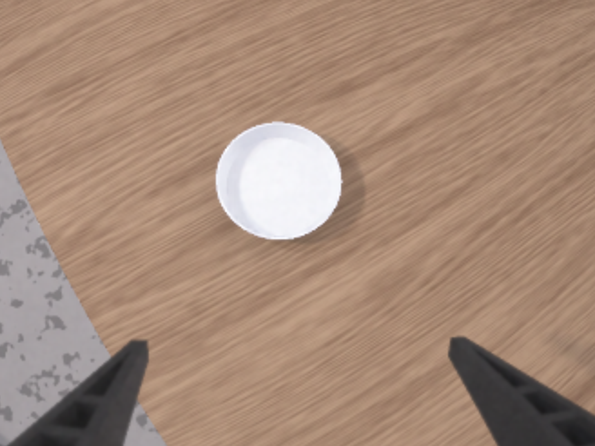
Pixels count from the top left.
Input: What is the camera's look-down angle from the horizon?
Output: 73°
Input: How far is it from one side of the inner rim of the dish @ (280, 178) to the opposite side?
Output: 5.8 centimeters
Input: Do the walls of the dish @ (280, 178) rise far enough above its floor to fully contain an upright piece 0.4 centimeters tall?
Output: Yep
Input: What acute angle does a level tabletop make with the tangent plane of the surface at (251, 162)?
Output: 0°
